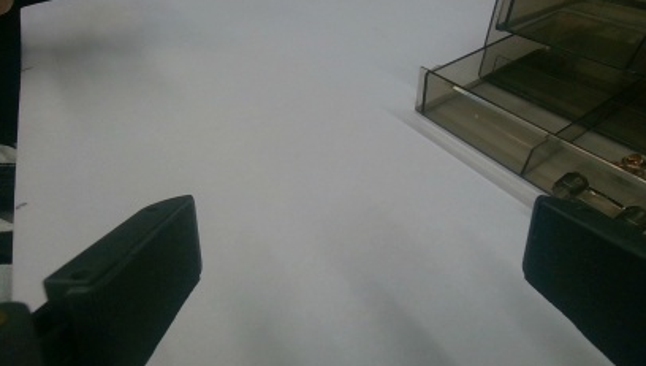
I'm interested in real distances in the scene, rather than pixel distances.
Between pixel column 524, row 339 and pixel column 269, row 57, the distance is 267 millimetres.
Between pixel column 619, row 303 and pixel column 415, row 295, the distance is 75 millimetres.
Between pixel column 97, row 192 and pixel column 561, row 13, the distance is 272 millimetres.
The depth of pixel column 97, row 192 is 185 millimetres.
